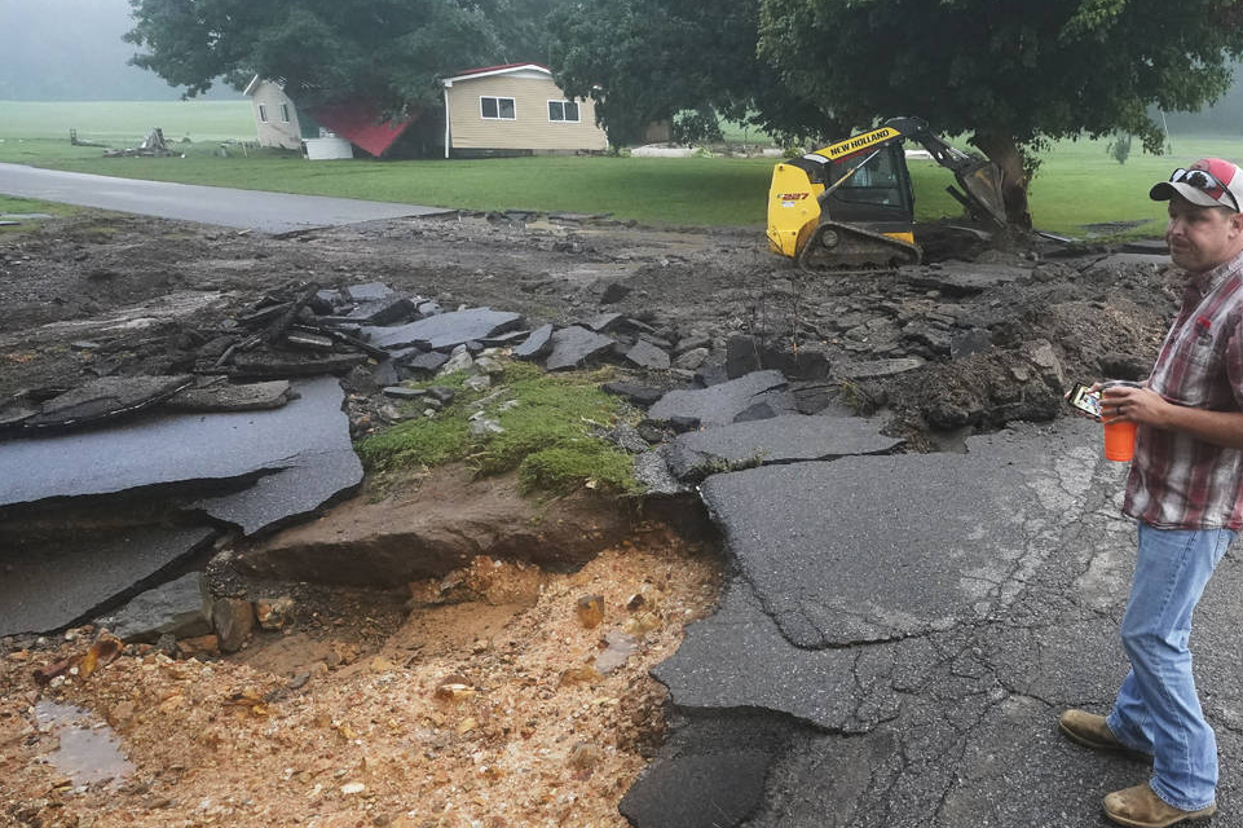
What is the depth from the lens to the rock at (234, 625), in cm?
469.9
